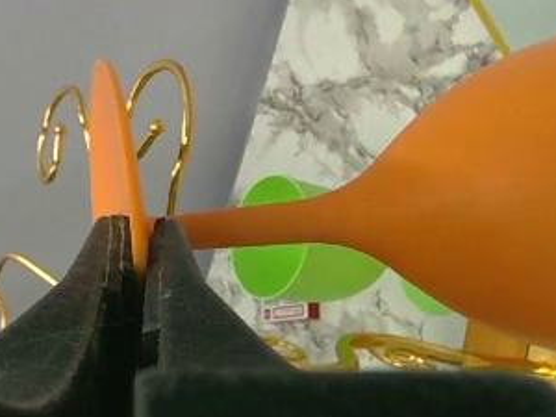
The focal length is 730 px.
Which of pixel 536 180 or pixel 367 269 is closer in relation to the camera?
pixel 536 180

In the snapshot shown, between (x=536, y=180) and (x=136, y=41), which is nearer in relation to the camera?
(x=536, y=180)

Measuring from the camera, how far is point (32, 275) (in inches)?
29.80

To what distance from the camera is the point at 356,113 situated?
2.237 feet

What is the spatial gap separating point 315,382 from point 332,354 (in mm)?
641

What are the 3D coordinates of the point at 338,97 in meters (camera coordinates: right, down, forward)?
(0.056, -0.107, 0.706)

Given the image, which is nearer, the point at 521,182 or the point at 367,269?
the point at 521,182

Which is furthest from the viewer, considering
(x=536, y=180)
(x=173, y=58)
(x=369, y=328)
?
(x=173, y=58)

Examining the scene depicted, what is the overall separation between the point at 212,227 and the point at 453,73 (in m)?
0.48

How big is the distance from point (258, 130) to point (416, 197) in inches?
25.24

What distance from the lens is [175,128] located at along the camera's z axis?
81.3cm

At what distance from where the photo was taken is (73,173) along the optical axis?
75.4cm

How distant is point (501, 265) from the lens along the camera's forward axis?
161 millimetres

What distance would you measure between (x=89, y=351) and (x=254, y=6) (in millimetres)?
788

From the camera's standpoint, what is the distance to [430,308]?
0.58 metres

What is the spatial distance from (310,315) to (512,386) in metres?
0.66

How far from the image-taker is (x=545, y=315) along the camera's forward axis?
6.49 inches

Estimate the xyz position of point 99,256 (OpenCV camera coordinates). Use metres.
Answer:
(-0.028, 0.008, 0.113)

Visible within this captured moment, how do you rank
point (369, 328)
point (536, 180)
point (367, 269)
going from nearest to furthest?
point (536, 180), point (367, 269), point (369, 328)

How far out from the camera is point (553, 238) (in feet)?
0.51

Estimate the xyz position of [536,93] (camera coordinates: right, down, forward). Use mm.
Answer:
(55, -25, 164)

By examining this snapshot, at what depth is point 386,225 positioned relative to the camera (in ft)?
0.56

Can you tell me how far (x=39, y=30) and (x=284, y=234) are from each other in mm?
603
